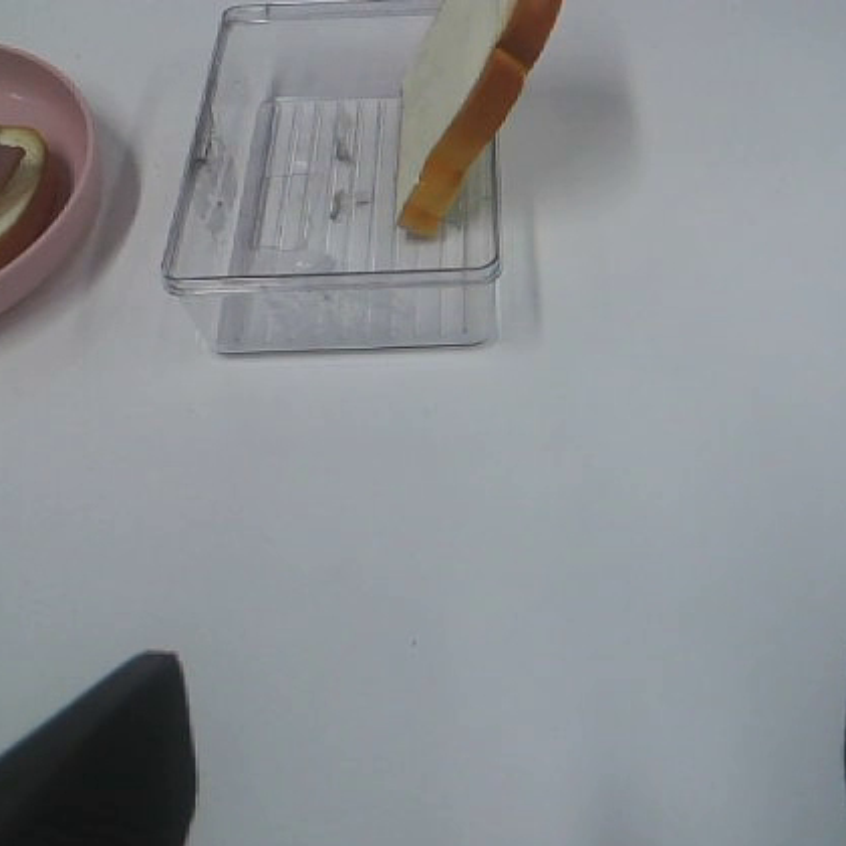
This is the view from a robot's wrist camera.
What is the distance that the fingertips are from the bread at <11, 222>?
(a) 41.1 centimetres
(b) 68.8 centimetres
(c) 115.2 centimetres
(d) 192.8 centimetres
(a) 41.1 centimetres
